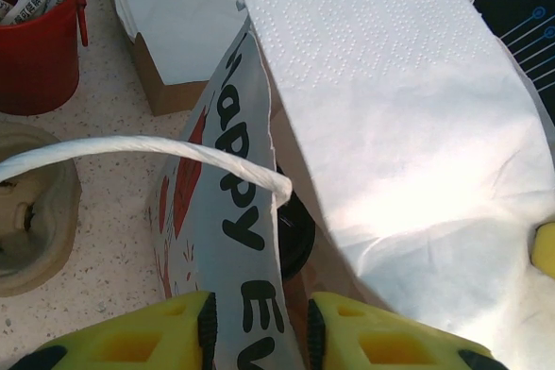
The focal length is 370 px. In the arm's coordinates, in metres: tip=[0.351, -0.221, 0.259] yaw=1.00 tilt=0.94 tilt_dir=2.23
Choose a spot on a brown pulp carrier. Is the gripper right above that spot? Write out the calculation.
Brown pulp carrier: at (10, 223)
Spot straight below the gripper: (228, 313)
Error right in the picture ≈ -0.100 m
Error up in the picture ≈ 0.062 m
Picture right, in the arm's axes = (cos(yaw), sin(yaw)) = (cos(1.00), sin(1.00)) = (0.540, 0.841)
Picture up, in the arm's axes = (-sin(yaw), cos(yaw)) = (-0.841, 0.540)
Move = error right × picture right + error up × picture up = -0.100 × (0.540, 0.841) + 0.062 × (-0.841, 0.540) = (-0.106, -0.051) m
New position = tip + move = (0.351, -0.221) + (-0.106, -0.051) = (0.245, -0.272) m
Length of the move = √((-0.106)² + (-0.051)²) = 0.118 m
Lined up (within 0.02 m)? 0.118 ≥ 0.02, so no
